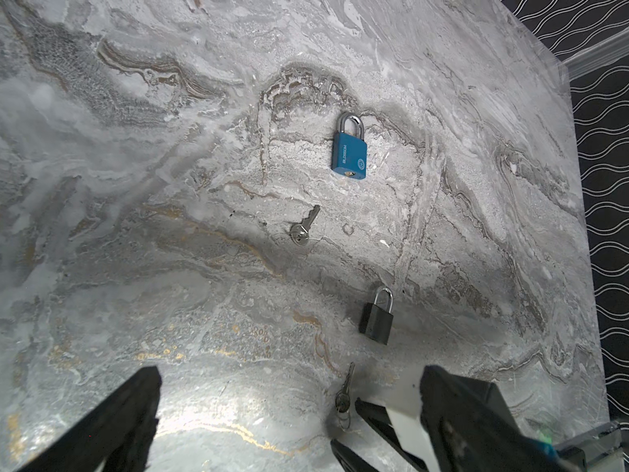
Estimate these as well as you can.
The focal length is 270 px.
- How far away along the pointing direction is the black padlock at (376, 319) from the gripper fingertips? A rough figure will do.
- About 13 cm
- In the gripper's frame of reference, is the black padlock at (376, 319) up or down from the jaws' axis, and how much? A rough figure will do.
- 10 cm down
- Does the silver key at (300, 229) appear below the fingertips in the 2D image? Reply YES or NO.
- NO
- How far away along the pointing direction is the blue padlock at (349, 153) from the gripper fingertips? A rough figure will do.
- About 21 cm
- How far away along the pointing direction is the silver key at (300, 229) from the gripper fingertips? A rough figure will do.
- About 16 cm
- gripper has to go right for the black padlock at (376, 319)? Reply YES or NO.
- YES
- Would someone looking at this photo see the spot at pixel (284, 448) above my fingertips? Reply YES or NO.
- NO
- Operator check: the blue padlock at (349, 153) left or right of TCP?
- Right
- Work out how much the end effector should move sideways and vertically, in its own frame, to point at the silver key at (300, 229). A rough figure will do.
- 1 cm right, then 2 cm down
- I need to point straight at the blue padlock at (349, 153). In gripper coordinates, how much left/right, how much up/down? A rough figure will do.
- 6 cm right, then 3 cm up
